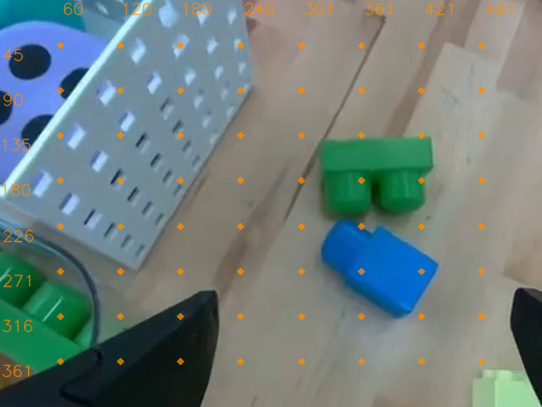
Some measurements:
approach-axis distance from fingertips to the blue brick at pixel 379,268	11 cm.
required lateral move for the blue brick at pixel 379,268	Right.
